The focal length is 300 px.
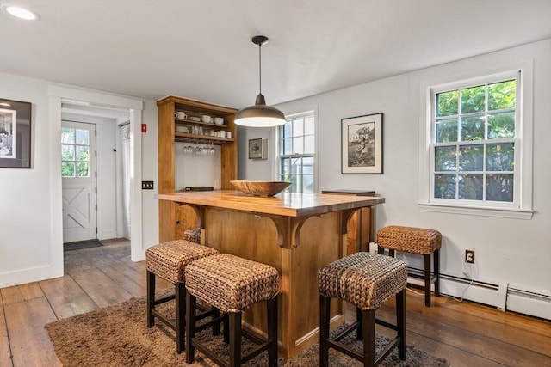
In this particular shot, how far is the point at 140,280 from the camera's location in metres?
3.35

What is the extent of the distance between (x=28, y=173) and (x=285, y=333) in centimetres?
337

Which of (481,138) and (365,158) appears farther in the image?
(365,158)

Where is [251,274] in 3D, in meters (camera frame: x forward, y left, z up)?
(1.57, 0.13, -0.48)

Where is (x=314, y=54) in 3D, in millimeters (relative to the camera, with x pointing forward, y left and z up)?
(2709, -358, 1181)

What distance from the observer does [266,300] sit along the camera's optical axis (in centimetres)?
164

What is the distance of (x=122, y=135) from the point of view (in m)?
5.53

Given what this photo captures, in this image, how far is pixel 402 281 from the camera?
1.73 metres

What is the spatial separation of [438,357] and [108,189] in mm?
5652

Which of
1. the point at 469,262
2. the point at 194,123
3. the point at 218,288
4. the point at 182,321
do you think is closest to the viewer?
the point at 218,288

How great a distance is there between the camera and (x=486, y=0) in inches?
73.9

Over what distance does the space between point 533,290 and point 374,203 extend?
1775mm

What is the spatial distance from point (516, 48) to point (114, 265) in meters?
4.97

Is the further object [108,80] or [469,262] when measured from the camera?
[108,80]

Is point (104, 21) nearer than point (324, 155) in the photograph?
Yes

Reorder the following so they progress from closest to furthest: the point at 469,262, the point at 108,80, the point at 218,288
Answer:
the point at 218,288 < the point at 469,262 < the point at 108,80

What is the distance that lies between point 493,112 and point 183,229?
378cm

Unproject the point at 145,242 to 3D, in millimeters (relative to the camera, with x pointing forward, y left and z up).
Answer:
(4180, 1841, -838)

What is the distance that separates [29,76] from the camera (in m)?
3.24

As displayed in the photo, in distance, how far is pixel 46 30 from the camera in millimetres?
2232

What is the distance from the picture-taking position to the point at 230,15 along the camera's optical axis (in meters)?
2.05

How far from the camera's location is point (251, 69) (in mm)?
3070

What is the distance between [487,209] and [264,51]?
247 cm
